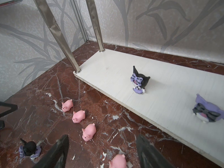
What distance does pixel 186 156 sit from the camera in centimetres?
22.9

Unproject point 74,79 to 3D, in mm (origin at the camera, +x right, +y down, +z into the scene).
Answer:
(-197, -20, 469)

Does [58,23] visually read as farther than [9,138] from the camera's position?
Yes

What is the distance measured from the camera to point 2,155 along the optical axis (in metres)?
0.276

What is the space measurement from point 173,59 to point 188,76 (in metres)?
0.174

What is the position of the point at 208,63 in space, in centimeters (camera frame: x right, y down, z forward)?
(34.9, -6.9, 38.9)

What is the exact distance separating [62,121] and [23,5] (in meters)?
0.612

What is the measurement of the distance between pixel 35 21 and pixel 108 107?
639 millimetres

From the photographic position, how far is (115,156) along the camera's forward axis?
0.224 meters

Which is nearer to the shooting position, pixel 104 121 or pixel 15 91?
pixel 104 121

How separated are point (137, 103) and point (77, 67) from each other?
265mm

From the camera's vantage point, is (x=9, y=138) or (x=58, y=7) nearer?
(x=9, y=138)

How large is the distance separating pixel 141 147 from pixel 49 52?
767 millimetres

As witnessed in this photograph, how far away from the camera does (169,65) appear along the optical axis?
32.4cm

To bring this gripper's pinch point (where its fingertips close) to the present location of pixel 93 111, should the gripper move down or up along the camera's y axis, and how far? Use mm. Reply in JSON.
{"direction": "down", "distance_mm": 41}

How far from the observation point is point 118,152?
246 millimetres

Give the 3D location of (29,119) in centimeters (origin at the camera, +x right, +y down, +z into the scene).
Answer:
(-34.0, 13.8, 35.1)

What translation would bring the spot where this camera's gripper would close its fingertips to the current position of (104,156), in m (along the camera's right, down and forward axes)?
(-0.008, 0.125, 0.151)

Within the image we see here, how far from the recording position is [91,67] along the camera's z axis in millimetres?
393

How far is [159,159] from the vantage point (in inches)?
2.62

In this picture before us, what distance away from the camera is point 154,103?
249 millimetres

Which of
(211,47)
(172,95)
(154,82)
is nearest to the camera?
(172,95)

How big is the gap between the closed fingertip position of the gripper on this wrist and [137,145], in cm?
3.6

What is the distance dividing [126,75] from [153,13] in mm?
310

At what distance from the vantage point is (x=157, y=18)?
43.7 cm

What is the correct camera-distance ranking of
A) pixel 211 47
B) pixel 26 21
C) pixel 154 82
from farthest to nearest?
pixel 26 21 > pixel 211 47 > pixel 154 82

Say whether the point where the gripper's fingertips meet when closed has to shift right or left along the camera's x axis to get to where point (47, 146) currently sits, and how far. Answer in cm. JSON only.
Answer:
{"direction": "left", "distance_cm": 19.1}
